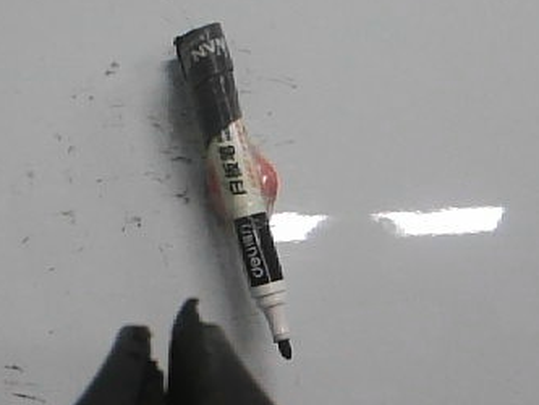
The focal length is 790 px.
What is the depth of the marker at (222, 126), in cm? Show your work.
True size ~ 11.2 cm
Edges: (187, 33), (284, 291)
Apparent size = sqrt((284 - 187)**2 + (291 - 33)**2) = 276 px
Distance from the camera = focal length * true size / apparent size = 790 * 11.2 / 276 = 32.1 cm
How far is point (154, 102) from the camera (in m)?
0.349
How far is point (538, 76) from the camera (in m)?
0.348
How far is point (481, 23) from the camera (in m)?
0.351
